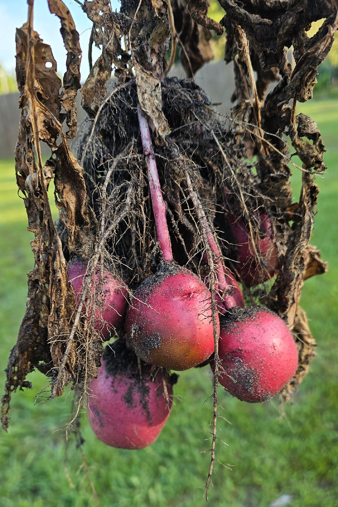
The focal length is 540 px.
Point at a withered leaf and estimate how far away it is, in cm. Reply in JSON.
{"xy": [151, 99], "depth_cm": 31.6}
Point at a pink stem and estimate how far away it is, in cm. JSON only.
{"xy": [155, 188], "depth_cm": 31.5}
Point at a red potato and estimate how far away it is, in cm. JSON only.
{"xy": [127, 400], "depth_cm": 34.8}
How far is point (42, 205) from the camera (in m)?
0.29
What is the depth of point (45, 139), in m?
0.28
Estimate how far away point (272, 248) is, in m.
0.35
